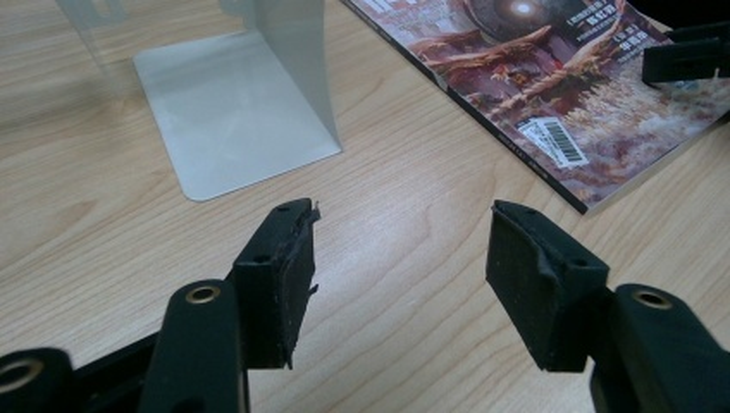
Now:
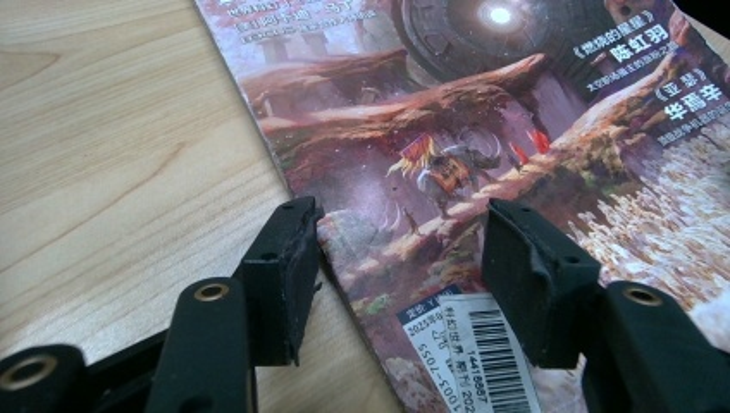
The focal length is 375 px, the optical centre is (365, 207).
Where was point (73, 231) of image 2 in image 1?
[351, 108]
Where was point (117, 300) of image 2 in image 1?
[381, 132]
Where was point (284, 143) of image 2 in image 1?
[440, 70]
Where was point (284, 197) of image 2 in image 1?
[442, 97]
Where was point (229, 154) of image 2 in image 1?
[410, 80]
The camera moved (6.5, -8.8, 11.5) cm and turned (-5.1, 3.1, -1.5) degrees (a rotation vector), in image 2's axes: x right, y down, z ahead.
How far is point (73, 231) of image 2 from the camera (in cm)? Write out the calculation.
Same point in image 1: (351, 108)
Lens distortion: small
Without the rotation = (351, 108) rotated by (5.1, -3.1, 1.5) degrees = (333, 70)
Shift in x = 333 - 73 = 260 px
Pixels from centre = 333 - 365 = -32 px
Depth = (focal length * move right - pixels from centre * move ahead) / shift = (375 * 6.5 - (-32) * 11.5) / 260 = (2437.5 - (-368)) / 260 = 2805.5 / 260 = 10.8 cm
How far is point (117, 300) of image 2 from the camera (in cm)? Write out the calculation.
Same point in image 1: (381, 132)
Lens distortion: small
Without the rotation = (381, 132) rotated by (5.1, -3.1, 1.5) degrees = (363, 97)
Shift in x = 363 - 117 = 246 px
Pixels from centre = 363 - 365 = -2 px
Depth = (focal length * move right - pixels from centre * move ahead) / shift = (375 * 6.5 - (-2) * 11.5) / 246 = (2437.5 - (-23)) / 246 = 2460.5 / 246 = 10.0 cm
